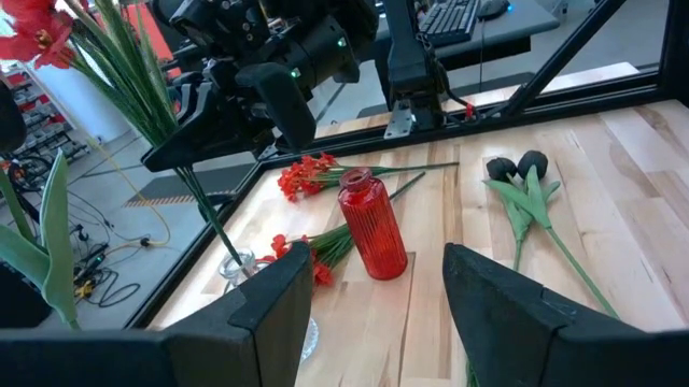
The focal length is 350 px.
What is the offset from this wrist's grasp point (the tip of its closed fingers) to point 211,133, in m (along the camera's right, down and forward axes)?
(-0.114, -0.067, 0.156)

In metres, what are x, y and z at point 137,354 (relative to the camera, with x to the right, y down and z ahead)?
(-0.022, 0.016, 0.036)

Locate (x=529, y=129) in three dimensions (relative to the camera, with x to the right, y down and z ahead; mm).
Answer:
(297, -110, 568)

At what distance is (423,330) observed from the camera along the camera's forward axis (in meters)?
0.34

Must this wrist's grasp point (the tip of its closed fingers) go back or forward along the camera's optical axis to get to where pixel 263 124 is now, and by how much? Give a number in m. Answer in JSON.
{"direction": "forward", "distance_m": 0.162}

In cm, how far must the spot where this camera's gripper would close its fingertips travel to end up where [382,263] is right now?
29.4

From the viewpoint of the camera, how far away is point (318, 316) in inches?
15.60

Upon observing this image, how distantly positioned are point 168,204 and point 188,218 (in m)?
0.46

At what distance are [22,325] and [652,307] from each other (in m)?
2.89

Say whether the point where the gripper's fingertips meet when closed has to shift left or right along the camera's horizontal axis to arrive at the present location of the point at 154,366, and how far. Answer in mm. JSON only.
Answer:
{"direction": "left", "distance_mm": 30}

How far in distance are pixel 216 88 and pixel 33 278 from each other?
6.41 inches

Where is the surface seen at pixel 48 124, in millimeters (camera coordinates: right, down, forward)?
(-4051, -988, 4681)

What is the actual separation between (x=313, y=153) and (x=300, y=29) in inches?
17.18

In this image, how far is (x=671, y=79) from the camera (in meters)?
0.49

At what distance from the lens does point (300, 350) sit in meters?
0.09

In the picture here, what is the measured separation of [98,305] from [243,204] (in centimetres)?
204.6

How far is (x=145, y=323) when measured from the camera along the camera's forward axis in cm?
47.5

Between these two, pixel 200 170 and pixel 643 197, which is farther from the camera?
pixel 200 170

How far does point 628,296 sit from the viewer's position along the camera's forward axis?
0.30 metres

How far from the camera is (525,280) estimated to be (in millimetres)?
80

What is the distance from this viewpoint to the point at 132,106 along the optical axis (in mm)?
235

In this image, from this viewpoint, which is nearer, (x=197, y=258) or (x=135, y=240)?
(x=197, y=258)

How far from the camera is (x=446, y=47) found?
872 millimetres

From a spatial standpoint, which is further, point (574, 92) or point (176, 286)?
point (574, 92)

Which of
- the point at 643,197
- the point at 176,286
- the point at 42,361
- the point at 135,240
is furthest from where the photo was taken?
the point at 135,240

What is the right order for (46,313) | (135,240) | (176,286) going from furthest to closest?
(135,240) → (46,313) → (176,286)

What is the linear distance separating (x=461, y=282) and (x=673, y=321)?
11.97 inches
